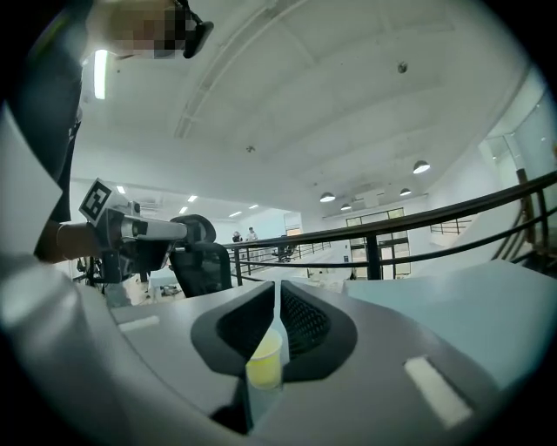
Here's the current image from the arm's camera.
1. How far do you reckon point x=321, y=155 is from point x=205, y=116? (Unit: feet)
11.5
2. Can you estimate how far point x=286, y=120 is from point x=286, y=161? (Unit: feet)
5.4
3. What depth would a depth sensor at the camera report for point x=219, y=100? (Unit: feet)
6.2
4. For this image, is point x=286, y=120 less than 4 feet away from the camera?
No.
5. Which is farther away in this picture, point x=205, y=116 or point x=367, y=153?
point x=367, y=153
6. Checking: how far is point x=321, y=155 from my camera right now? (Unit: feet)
13.3
